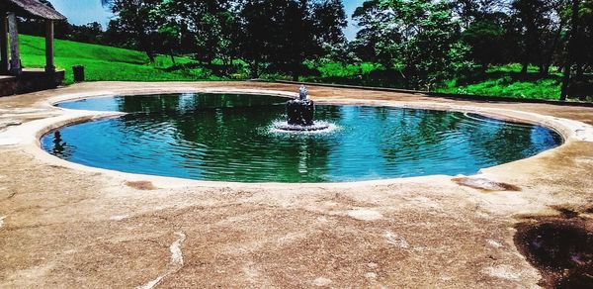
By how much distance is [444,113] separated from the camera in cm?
1711

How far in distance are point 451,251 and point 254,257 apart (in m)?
1.96

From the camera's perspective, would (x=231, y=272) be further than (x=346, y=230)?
No

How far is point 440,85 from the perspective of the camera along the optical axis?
30.0 meters

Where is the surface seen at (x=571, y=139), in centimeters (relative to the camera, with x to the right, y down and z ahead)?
(671, -13, 1068)

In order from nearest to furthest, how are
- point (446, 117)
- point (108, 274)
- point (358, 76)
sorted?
point (108, 274)
point (446, 117)
point (358, 76)

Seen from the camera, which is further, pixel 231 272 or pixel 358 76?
pixel 358 76

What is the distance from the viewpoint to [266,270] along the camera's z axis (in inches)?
156

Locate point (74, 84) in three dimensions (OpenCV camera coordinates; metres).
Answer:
(-12.72, -3.43, 25.11)

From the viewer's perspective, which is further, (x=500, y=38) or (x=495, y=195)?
(x=500, y=38)

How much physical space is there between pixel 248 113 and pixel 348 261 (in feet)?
43.0

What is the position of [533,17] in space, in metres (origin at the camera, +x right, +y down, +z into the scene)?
(17.92, -9.61, 33.16)

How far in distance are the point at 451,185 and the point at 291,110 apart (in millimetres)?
8047

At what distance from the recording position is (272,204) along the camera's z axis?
18.4 ft

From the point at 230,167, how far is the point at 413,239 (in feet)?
16.6

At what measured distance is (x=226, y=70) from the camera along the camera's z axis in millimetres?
39000

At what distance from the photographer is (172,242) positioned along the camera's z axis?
4508mm

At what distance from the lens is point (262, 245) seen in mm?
4465

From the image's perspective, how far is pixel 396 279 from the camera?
12.6 feet

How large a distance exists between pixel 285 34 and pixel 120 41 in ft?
118

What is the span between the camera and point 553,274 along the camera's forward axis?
3971mm

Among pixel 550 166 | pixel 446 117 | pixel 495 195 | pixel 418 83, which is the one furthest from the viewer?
pixel 418 83

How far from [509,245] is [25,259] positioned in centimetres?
476
